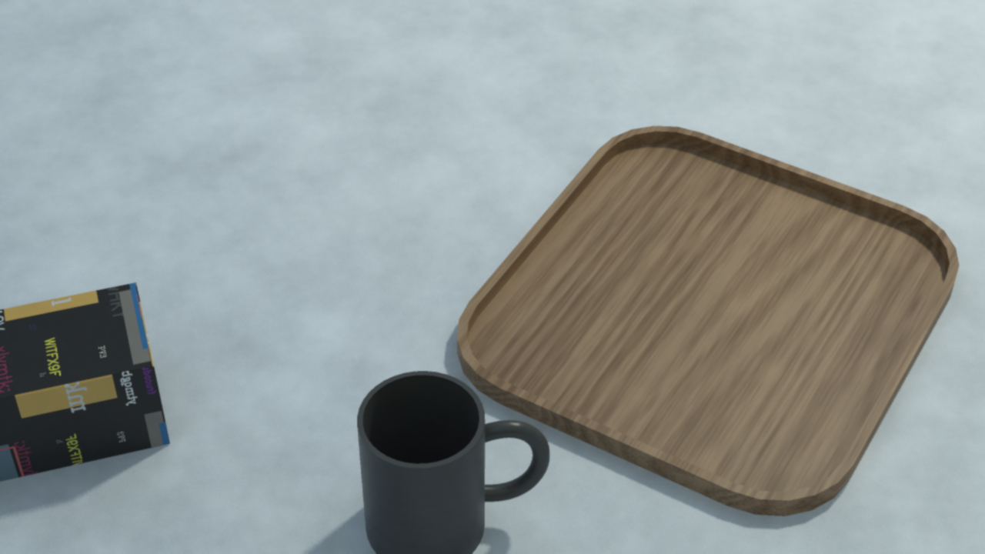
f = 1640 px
What is the Euclidean distance between the tray at [712, 317] and the mug at [439, 489]?
(1) 49.5 cm
(2) 26.8 cm
(2)

How far away does point [881, 231] sit from the point where this was shot?
(1) 199.7 cm
(2) 61.9 cm
(3) 111.2 cm
(3)

Would point [955, 7] be farther from the viewpoint than the tray at [712, 317]?
(1) Yes
(2) No
(1)

Of the two, point [589, 268] and the mug at [439, 489], which one is farther back?
(1) the mug at [439, 489]
(2) point [589, 268]
(2)

How far away does point [841, 302] sit from the point where this was shot?
(1) 172.2 cm
(2) 106.3 cm
(2)

Which has the lower depth value, point [352, 398] or point [604, 113]?
(1) point [352, 398]
(2) point [604, 113]
(1)

